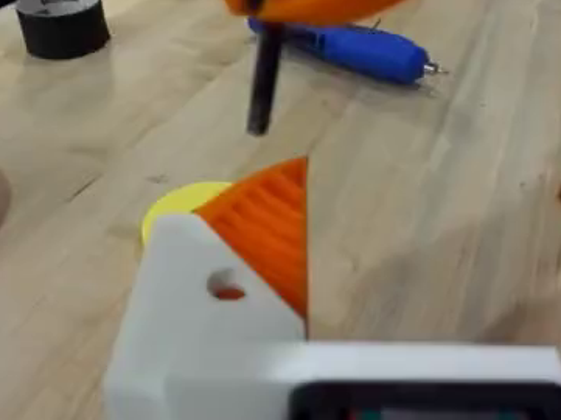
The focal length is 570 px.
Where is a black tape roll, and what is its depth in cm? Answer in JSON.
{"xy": [62, 17], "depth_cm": 57.0}
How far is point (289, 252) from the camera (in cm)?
13.4
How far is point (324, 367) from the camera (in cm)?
9.5
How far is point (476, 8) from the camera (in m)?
0.740
